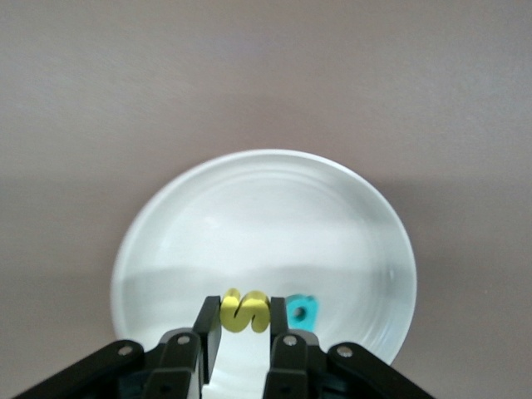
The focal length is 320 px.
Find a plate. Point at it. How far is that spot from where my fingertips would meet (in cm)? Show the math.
Where the fingertips would meet: at (246, 317), depth ≈ 16.4 cm
Plate: at (276, 222), depth ≈ 22.3 cm
Forward = object depth − fingertip depth = 22.3 − 16.4 = 5.9 cm
Right of the fingertips ≈ 1.7 cm
Down from the fingertips ≈ -4.5 cm
Distance = √(forward² + right² + down²) = √(5.9² + 1.7² + (-4.5)²) = 7.6 cm
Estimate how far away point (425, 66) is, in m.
0.216
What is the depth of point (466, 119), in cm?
22.4
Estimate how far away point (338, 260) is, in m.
0.231
